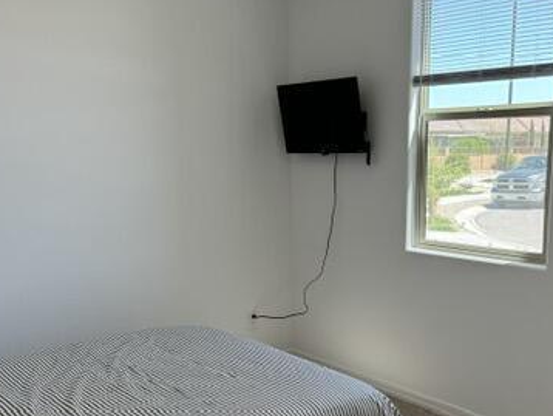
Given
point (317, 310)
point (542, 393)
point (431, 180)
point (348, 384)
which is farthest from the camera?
point (317, 310)

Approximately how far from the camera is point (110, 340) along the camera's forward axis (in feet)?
10.2

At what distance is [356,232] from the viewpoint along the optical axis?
12.8 ft

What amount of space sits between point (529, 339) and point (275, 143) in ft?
6.68

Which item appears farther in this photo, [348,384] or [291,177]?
[291,177]

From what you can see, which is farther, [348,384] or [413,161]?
[413,161]

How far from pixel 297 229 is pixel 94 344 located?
169cm

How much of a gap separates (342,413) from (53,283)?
1915 millimetres

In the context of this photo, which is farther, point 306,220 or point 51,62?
point 306,220

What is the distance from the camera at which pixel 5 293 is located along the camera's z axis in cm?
339

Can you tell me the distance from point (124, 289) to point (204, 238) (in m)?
0.57

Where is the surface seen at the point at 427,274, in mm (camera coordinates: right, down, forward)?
(816, 360, 3496)

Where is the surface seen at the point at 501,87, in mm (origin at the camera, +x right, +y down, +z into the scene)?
(1087, -581, 3155)

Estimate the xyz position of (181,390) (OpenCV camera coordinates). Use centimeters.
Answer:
(-35, 68, 243)

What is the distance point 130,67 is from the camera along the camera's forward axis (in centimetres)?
371

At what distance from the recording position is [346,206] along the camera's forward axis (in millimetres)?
3964

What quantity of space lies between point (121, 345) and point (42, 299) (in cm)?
72

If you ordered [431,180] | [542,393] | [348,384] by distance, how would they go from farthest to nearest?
1. [431,180]
2. [542,393]
3. [348,384]

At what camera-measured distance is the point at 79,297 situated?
362 cm

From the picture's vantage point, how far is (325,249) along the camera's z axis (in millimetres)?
4140

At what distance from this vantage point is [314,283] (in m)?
4.23

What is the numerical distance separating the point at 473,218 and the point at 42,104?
7.43 ft

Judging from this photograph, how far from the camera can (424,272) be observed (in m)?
3.51
